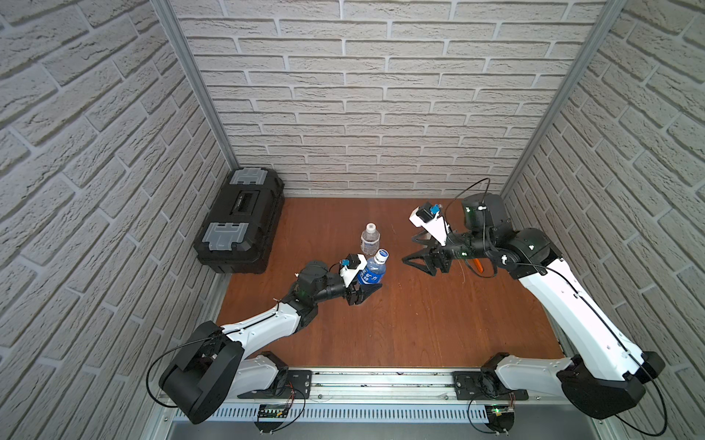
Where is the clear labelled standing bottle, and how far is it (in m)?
(370, 241), 0.871 m
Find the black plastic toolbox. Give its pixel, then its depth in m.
(237, 234), 0.870 m
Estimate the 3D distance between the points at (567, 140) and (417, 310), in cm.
75.5
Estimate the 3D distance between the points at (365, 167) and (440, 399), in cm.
86.3
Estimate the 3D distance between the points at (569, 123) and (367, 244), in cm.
77.6
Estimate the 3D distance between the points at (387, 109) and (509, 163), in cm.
58.2
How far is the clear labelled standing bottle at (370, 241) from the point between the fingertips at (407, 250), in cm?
24.5
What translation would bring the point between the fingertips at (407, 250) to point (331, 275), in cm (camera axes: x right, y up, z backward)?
-18.4, -5.9, 0.4
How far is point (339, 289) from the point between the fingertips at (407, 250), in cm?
21.3
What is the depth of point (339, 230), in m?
1.108
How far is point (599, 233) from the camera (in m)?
0.753
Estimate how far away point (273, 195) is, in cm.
104.2
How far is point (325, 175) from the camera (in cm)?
118.5
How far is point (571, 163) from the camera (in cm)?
86.3
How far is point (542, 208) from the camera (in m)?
0.996
